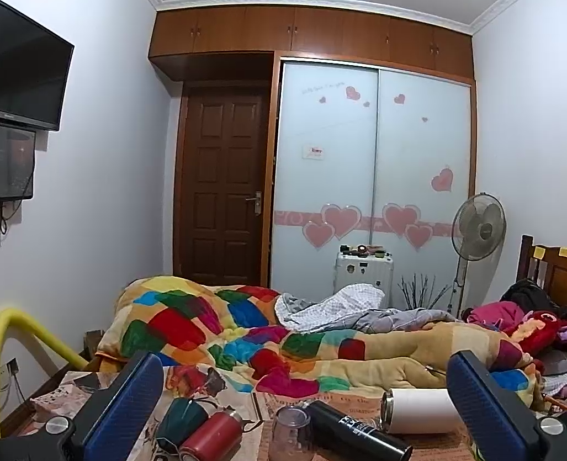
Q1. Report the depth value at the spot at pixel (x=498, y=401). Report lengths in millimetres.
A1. roughly 74 mm

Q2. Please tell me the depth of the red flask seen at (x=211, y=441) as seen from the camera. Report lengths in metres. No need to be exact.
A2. roughly 0.43 m

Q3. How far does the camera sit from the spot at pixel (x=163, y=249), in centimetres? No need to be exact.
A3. roughly 309 cm

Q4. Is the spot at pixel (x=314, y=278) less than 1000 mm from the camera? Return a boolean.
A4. false

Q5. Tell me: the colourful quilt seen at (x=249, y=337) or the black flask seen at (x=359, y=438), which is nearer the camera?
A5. the black flask

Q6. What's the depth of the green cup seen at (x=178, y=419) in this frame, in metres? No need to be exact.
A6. roughly 0.46 m

